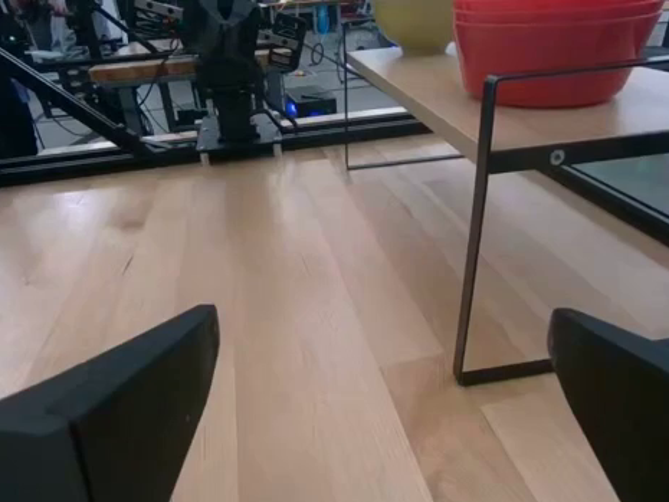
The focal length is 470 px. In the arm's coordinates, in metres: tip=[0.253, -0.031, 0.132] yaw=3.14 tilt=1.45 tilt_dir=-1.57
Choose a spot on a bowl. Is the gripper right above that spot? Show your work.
Bowl: pixel (413, 29)
Where the gripper would land: below the image
Error right in the image ≈ 0.064 m
Error up in the image ≈ 0.441 m
Image right, in the arm's axes = (cos(yaw), sin(yaw)) = (cos(3.14), sin(3.14)) = (-1.000, 0.002)
Image up, in the arm's axes = (-sin(yaw), cos(yaw)) = (-0.002, -1.000)
Move = error right · image right + error up · image up = 0.064 · (-1.000, 0.002) + 0.441 · (-0.002, -1.000) = (-0.065, -0.441) m
New position = tip + move = (0.253, -0.031) + (-0.065, -0.441) = (0.188, -0.472) m
Distance to move = √((-0.065)² + (-0.441)²) = 0.446 m
Lined up (within 0.02 m)? 0.446 ≥ 0.02, so no
